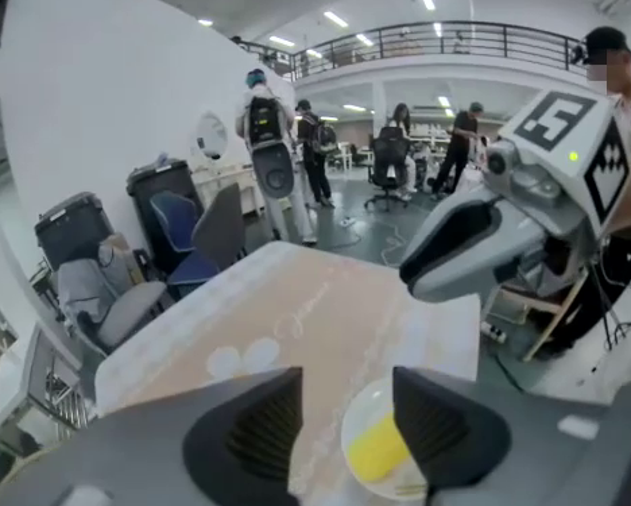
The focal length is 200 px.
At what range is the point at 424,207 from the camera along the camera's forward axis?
3.035 m

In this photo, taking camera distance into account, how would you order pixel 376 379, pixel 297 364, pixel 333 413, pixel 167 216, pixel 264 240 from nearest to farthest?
1. pixel 333 413
2. pixel 376 379
3. pixel 297 364
4. pixel 167 216
5. pixel 264 240

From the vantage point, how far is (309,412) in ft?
0.758

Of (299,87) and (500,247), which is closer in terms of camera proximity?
(500,247)

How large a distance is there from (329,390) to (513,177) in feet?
1.048

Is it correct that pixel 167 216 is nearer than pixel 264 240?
Yes

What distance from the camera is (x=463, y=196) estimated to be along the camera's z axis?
152mm

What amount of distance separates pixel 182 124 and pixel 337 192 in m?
3.051

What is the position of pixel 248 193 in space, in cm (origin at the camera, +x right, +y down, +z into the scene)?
(-99.8, -88.7, 296.9)

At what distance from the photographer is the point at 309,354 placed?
31.6 cm

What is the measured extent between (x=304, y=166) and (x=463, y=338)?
3284 millimetres

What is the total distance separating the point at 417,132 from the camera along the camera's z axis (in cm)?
426.0

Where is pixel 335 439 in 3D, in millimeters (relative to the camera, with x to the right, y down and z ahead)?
(18, 233, 195)

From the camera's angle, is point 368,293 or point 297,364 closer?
point 297,364

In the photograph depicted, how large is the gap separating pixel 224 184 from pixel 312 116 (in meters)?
1.614

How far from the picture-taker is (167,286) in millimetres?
1021

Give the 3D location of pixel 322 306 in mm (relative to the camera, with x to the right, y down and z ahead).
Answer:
(14, 112, 411)

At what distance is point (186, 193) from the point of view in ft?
5.681

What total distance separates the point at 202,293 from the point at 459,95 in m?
7.172

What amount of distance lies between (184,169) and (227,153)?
1.237m

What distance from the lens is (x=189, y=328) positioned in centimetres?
39.9

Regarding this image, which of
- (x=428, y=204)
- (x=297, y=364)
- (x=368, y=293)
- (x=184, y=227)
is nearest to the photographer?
(x=297, y=364)

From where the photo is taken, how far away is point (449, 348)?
271mm
